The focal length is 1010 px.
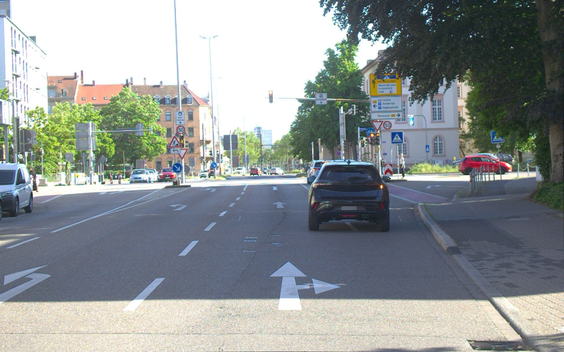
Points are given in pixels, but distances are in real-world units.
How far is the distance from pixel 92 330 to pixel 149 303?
1.79m

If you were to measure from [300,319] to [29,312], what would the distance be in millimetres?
2891

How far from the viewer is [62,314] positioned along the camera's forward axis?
10281mm

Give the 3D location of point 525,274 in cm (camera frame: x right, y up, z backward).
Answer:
(324, -134, -1330)

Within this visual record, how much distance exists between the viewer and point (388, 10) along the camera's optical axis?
28112mm

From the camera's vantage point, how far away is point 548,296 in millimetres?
11204

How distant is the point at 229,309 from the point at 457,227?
456 inches

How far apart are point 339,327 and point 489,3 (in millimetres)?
24448

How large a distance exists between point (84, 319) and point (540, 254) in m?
8.24

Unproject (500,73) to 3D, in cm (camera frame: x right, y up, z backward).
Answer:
(721, 322, -3296)

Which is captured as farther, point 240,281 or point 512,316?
point 240,281

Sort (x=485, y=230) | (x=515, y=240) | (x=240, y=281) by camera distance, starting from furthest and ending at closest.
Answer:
(x=485, y=230), (x=515, y=240), (x=240, y=281)

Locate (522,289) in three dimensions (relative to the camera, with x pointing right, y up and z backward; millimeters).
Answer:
(2899, -1390, -12039)

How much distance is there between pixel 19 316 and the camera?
10.2 meters

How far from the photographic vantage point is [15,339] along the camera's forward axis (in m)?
8.99

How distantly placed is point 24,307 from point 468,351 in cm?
494

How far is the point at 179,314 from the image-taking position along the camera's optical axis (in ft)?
33.3

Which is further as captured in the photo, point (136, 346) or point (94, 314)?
point (94, 314)

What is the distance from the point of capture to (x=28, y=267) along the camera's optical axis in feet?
49.4

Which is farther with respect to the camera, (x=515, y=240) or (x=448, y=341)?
(x=515, y=240)

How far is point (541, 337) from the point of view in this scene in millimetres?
8981

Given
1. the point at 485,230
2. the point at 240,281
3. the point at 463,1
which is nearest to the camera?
the point at 240,281

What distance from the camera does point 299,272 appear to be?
14.2 m
